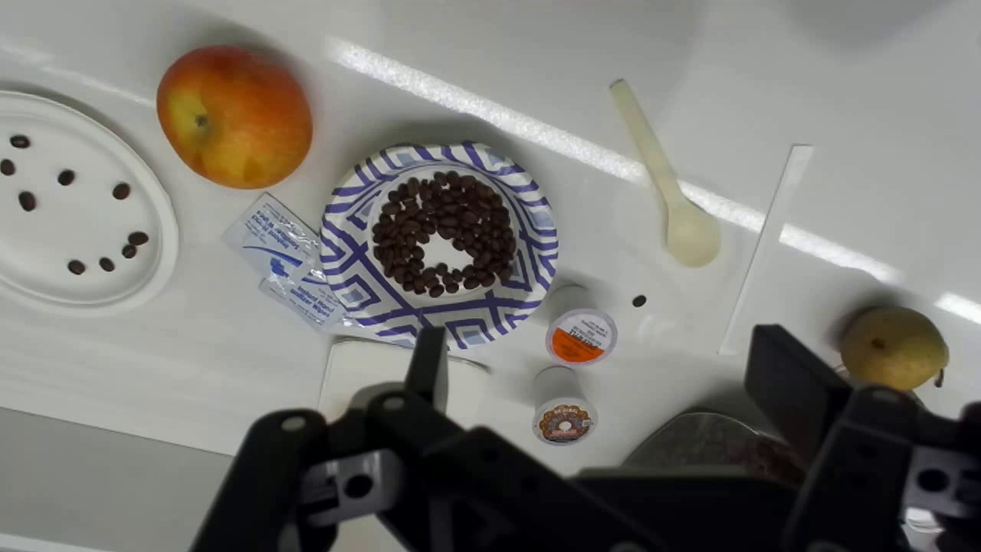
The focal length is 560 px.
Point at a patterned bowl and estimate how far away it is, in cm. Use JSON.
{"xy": [478, 313], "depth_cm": 39.7}
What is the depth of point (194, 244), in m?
0.381
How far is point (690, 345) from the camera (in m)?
0.448
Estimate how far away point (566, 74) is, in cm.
33.7
